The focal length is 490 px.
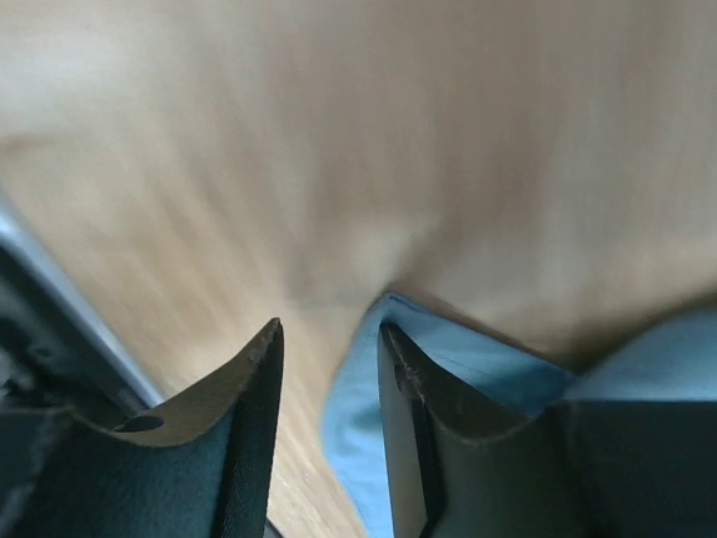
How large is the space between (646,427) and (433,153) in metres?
0.084

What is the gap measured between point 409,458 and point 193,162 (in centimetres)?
9.1

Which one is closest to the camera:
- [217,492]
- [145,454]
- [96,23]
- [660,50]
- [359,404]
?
[145,454]

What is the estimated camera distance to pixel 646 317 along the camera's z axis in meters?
0.127

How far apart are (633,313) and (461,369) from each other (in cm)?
5.2

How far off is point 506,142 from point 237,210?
0.238ft

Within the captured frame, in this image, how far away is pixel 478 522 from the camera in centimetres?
5.7

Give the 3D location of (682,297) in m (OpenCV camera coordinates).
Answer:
(0.079, 0.007, 0.121)

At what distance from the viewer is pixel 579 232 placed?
11.5 centimetres

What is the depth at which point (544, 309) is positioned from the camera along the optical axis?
0.440ft

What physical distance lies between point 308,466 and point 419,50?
0.659 feet

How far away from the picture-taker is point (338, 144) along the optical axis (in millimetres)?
114

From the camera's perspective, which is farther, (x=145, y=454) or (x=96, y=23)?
(x=96, y=23)

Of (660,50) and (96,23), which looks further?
(96,23)

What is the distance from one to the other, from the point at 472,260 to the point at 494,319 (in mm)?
23

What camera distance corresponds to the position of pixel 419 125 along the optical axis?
106 mm

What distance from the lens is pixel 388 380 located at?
118 millimetres

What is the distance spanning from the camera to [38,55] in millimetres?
116

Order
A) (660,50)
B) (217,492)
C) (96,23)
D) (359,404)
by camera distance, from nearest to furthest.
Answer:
(217,492) → (660,50) → (96,23) → (359,404)

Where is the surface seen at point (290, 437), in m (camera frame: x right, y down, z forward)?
(-0.031, 0.076, 0.221)

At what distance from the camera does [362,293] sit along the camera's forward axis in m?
0.147

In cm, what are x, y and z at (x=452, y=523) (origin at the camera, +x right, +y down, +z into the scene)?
(1.2, 3.3, 6.3)

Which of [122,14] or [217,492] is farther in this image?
[122,14]
